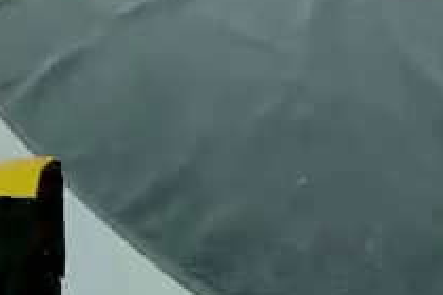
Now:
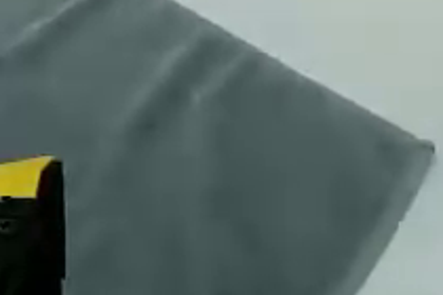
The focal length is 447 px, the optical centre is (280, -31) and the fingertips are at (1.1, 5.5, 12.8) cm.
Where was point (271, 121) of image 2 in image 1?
[420, 3]
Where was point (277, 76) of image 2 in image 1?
out of view
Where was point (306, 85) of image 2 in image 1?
out of view
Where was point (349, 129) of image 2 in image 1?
out of view
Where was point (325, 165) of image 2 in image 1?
out of view
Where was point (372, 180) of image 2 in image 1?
out of view
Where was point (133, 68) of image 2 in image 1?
out of view
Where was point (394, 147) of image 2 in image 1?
out of view
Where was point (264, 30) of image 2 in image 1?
out of view
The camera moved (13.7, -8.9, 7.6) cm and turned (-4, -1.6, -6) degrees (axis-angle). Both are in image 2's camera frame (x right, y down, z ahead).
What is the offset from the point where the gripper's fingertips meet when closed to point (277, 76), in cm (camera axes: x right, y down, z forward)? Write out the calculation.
Match in image 1: out of view, so can't triangulate
Depth by eye: about 33.4 cm
Right of the camera: about -0.3 cm
Down from the camera: about 8.3 cm
From the fingertips = (right, down, depth) - fingertips = (-0.3, 8.3, 33.4) - (1.1, 5.5, 12.8) = (-1.4, 2.8, 20.6) cm
Is that point where the fingertips would close? no
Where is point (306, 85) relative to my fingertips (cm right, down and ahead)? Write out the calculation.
Match in image 1: out of view, so can't triangulate
Depth by eye: about 32.7 cm
Right of the camera: about 2.0 cm
Down from the camera: about 8.8 cm
From the fingertips = (right, down, depth) - fingertips = (2.0, 8.8, 32.7) - (1.1, 5.5, 12.8) = (0.9, 3.3, 19.9) cm
Is that point where the fingertips would close? no
